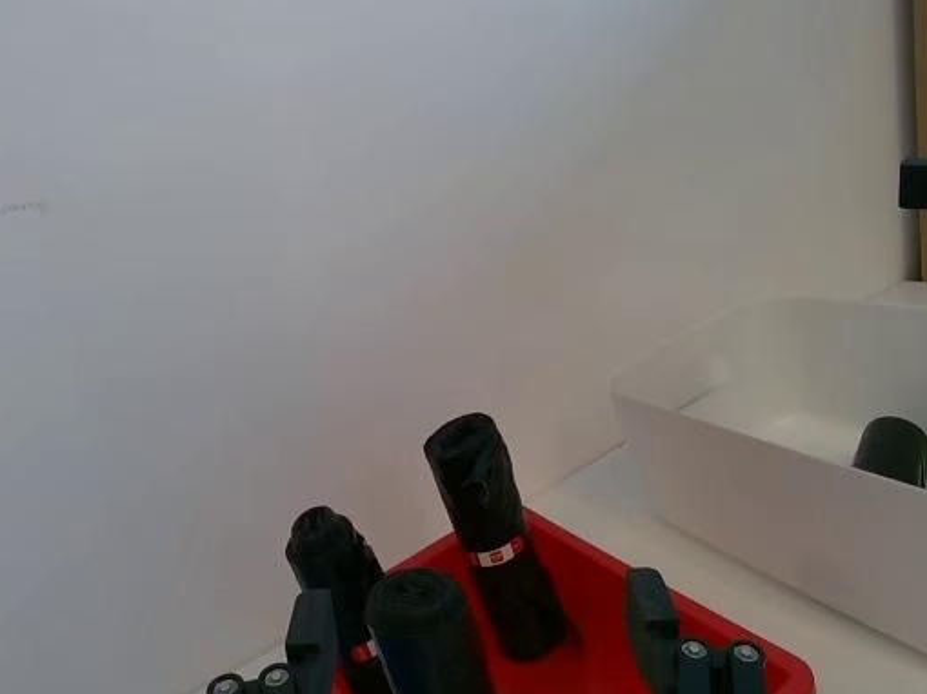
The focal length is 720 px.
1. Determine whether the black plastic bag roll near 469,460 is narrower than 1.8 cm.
no
